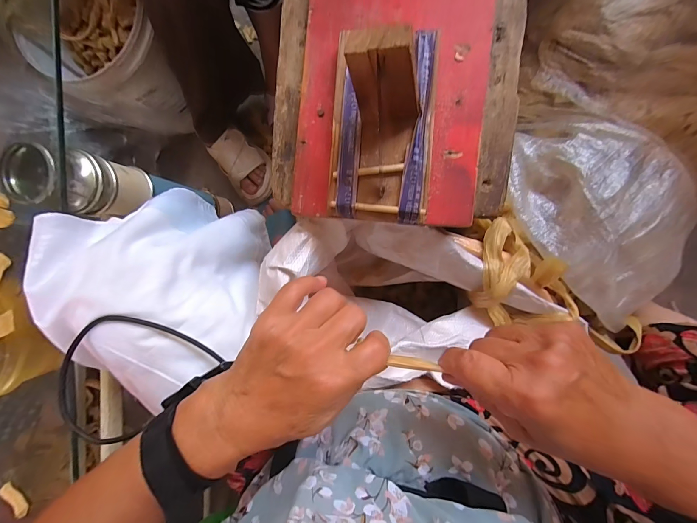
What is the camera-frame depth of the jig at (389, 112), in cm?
24.3
